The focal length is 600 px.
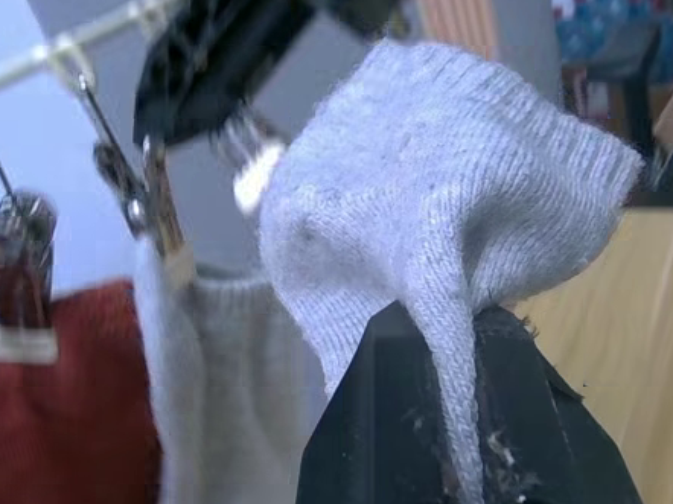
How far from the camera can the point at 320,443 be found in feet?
0.212

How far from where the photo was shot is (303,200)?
0.106 meters

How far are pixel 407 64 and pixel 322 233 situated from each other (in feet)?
0.119

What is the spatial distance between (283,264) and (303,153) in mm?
22

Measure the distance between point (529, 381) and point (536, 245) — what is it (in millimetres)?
28

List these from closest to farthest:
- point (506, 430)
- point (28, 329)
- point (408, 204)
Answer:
point (506, 430) < point (408, 204) < point (28, 329)

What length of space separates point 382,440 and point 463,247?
0.029 metres

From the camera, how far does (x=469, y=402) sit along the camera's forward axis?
2.61 inches

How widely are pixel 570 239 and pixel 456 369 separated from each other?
36 mm

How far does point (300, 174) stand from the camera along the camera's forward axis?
0.374 ft

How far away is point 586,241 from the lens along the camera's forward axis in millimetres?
93

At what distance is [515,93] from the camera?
0.309 feet

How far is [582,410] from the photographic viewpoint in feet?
0.220

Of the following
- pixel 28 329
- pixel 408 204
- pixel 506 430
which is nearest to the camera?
pixel 506 430

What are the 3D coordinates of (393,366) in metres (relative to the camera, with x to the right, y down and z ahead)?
(0.006, 0.013, 0.068)

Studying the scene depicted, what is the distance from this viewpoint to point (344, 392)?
68 millimetres

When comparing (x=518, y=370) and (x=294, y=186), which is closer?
(x=518, y=370)

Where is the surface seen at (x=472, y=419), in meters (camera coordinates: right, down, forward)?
(0.015, 0.018, 0.065)

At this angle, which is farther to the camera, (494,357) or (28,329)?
(28,329)

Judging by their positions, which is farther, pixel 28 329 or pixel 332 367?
pixel 28 329

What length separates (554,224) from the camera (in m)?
0.088

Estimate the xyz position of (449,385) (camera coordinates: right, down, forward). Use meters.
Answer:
(0.013, 0.015, 0.068)
